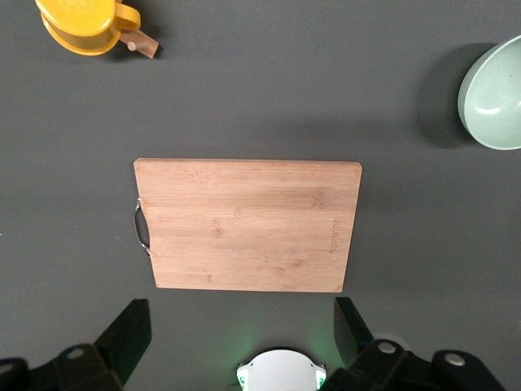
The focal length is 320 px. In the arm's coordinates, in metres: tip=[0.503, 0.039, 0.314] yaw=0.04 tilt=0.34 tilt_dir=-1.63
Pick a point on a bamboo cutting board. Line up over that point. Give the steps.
Bamboo cutting board: at (234, 224)
Going straight down, the gripper lands at: (262, 149)
Offset right in the picture: about -0.048 m
Offset up in the picture: about -0.117 m
Picture right, in the arm's axes = (cos(yaw), sin(yaw)) = (cos(0.04), sin(0.04)) = (0.999, 0.040)
Picture up, in the arm's axes = (-sin(yaw), cos(yaw)) = (-0.040, 0.999)
Move = offset right * picture right + offset up * picture up = -0.048 * (0.999, 0.040) + (-0.117) * (-0.040, 0.999) = (-0.043, -0.119) m
New position = tip + move = (0.503, 0.039) + (-0.043, -0.119) = (0.460, -0.080) m
Length of the move = sqrt((-0.043)^2 + (-0.119)^2) = 0.127 m
Lined up before the move (within 0.02 m)? 0.127 >= 0.02, so no
